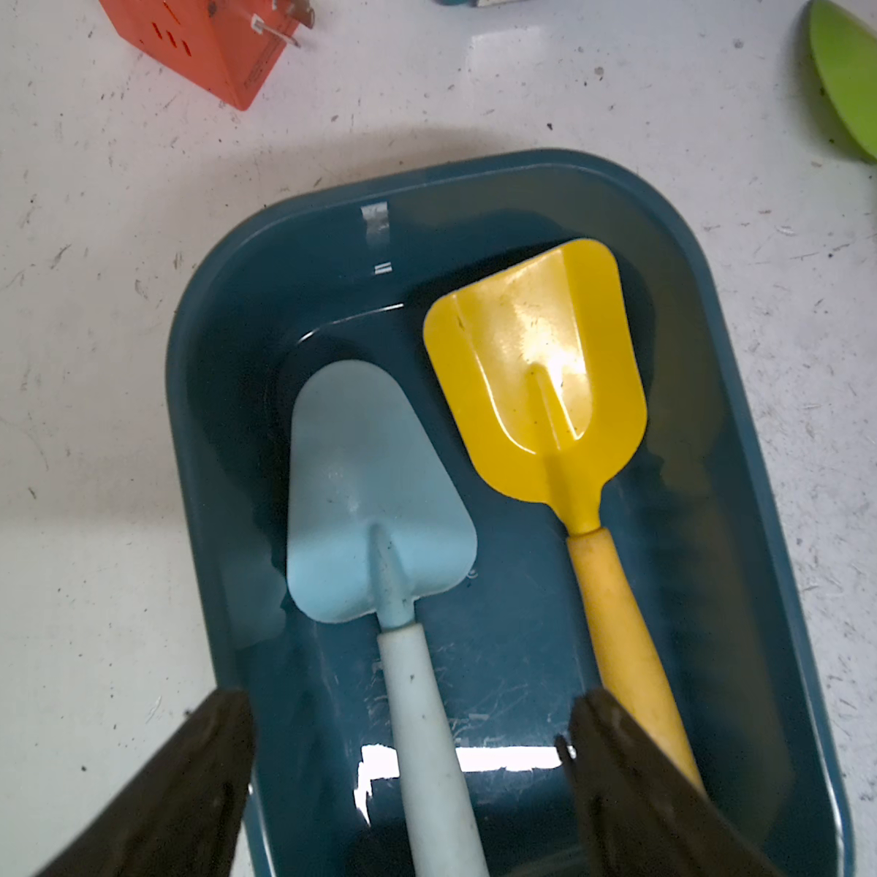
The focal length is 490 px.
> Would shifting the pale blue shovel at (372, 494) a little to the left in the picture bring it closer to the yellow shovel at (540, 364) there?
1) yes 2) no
2) no
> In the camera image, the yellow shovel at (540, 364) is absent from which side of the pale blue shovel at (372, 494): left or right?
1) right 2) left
2) left
